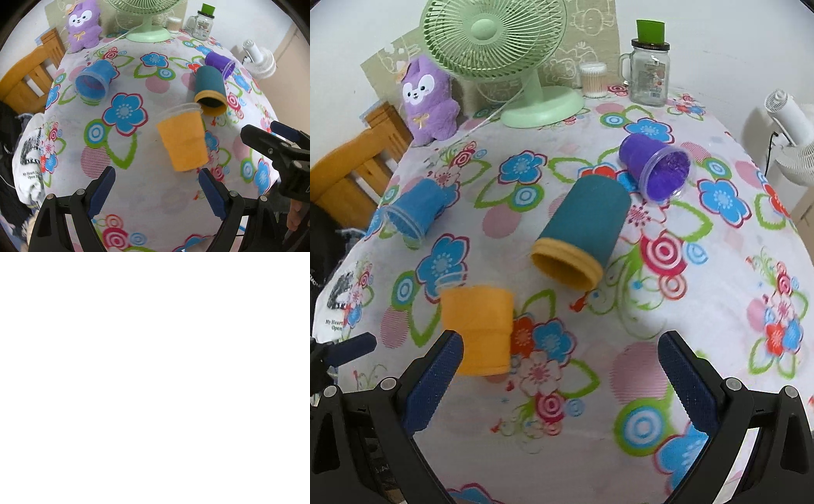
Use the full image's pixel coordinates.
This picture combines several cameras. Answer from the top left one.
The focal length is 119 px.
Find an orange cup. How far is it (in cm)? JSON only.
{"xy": [182, 140], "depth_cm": 14.7}
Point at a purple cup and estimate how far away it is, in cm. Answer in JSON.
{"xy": [220, 63], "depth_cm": 23.2}
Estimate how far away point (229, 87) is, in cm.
27.0
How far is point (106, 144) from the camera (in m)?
0.19
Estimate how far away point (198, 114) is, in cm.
15.2
